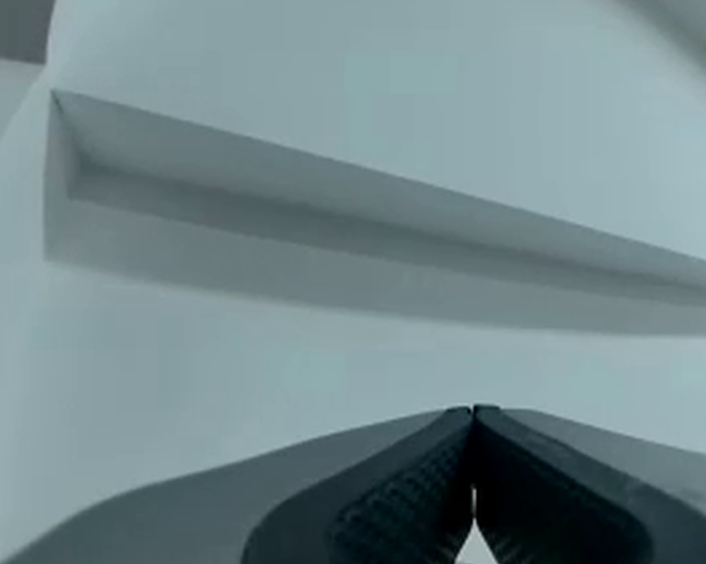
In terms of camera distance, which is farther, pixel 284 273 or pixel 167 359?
pixel 284 273

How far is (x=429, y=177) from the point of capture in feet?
1.76

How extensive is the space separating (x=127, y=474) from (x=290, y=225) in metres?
0.40

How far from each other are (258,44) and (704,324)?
128.0cm

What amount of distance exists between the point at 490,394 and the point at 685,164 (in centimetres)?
88.3

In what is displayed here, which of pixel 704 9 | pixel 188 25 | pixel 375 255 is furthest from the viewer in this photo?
pixel 704 9

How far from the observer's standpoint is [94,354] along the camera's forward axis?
1.655ft

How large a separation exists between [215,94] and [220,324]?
297mm

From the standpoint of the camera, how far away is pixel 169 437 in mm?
505

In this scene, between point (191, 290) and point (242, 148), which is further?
point (191, 290)

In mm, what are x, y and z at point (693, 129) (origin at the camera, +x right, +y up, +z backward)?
(1111, 488, -962)

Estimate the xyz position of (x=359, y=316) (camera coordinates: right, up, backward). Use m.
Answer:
(0.009, -0.053, -0.623)

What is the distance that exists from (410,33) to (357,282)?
17.49 inches

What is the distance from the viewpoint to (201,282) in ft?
1.87

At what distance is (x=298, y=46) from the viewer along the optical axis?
0.54 meters

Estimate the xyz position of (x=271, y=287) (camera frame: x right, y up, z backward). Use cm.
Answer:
(-11.7, -0.8, -59.8)

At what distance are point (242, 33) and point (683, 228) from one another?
3.211 ft

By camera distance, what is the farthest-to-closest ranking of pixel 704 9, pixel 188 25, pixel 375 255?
pixel 704 9, pixel 375 255, pixel 188 25

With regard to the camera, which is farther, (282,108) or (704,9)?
(704,9)

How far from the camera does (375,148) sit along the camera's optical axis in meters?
0.52

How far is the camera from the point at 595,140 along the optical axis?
711 millimetres

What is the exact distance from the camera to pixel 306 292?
61.0 cm

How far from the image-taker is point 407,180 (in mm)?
527
